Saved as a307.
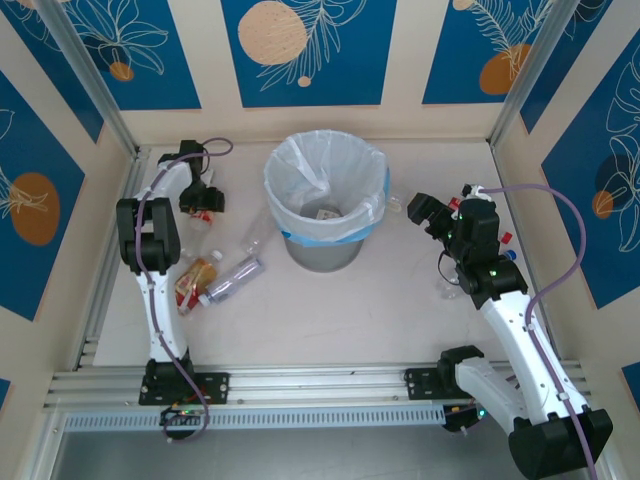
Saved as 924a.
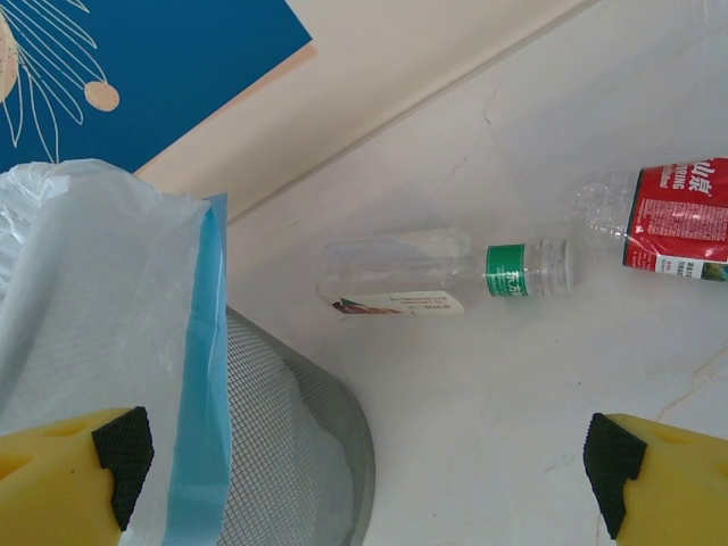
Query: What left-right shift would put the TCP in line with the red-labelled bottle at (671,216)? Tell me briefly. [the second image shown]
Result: Close to 7.6 inches to the right.
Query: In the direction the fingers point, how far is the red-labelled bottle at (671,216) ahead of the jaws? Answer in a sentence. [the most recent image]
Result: I'd say 7.9 inches.
